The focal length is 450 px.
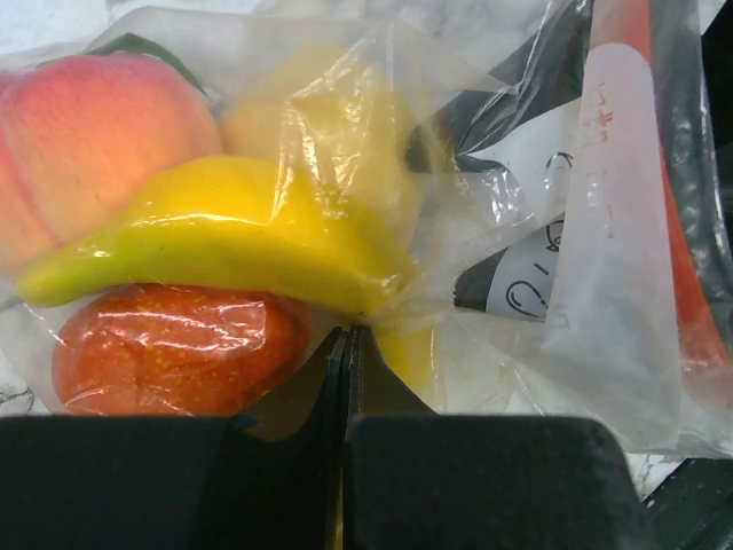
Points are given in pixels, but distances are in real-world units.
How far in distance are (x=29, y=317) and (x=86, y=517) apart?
177mm

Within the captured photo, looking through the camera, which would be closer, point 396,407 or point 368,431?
point 368,431

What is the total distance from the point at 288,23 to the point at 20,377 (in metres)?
0.191

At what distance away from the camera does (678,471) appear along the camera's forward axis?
0.294 metres

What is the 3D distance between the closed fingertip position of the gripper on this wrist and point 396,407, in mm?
69

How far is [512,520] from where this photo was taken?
2.9cm

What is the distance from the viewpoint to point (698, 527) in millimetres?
295

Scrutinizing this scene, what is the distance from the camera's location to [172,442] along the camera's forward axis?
0.105 ft

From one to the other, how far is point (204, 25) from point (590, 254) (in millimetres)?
193

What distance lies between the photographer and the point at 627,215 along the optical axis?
0.098m

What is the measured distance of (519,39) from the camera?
27.2cm

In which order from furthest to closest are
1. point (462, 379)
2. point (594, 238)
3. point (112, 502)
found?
point (462, 379) → point (594, 238) → point (112, 502)

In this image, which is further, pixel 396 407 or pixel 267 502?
pixel 396 407

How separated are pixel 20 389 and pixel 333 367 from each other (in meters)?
0.139

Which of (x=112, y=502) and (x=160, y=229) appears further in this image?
(x=160, y=229)

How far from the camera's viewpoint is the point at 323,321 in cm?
14.6

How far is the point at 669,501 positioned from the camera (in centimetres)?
28.8

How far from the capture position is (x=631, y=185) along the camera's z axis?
0.097 m

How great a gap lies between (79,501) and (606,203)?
105 millimetres

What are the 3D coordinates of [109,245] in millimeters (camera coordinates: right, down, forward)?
(-72, -10, 123)

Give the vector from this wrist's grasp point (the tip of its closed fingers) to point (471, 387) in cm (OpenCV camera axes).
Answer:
(6.0, 3.8, 8.8)

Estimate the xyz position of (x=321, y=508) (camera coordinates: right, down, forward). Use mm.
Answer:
(-7, 33, 64)

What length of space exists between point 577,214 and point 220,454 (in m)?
0.093

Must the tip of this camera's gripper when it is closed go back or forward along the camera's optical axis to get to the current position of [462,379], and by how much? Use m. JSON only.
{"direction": "forward", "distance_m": 0.088}

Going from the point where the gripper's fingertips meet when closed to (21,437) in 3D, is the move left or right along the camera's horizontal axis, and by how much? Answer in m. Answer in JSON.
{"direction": "left", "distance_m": 0.018}

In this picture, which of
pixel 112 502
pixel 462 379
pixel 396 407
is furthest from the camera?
pixel 462 379

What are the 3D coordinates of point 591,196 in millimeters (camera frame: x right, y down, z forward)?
(49, -19, 100)
